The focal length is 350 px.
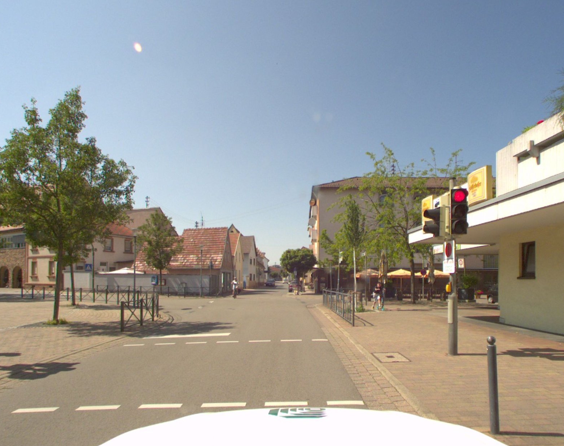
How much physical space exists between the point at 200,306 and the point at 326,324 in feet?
39.1

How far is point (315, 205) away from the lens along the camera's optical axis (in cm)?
5141

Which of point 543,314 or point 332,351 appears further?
point 543,314

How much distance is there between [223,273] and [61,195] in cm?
2917

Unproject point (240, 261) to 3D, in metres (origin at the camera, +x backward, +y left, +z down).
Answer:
(-49.65, 5.94, 5.53)

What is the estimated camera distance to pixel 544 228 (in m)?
8.94

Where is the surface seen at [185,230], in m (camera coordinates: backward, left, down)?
(-43.26, 11.75, 1.08)

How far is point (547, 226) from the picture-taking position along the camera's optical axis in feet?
29.1

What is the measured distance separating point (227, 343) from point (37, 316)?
11.8m

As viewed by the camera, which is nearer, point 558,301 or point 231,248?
point 558,301

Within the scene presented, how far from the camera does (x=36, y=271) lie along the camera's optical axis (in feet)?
139

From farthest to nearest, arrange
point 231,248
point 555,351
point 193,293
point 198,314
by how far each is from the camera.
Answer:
1. point 231,248
2. point 193,293
3. point 198,314
4. point 555,351

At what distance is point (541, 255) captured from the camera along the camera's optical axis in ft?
29.4

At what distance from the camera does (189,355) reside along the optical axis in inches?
265

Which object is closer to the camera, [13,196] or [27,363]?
[27,363]

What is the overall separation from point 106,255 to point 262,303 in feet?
102

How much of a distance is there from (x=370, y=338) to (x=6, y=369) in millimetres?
7203

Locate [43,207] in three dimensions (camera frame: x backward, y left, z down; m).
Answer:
(-11.82, 7.78, -0.42)

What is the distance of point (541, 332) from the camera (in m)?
8.23

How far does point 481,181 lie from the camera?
27.7 ft

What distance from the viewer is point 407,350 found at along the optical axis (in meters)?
6.53

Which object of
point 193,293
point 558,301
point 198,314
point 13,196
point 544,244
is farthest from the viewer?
point 193,293

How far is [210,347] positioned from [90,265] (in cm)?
3487
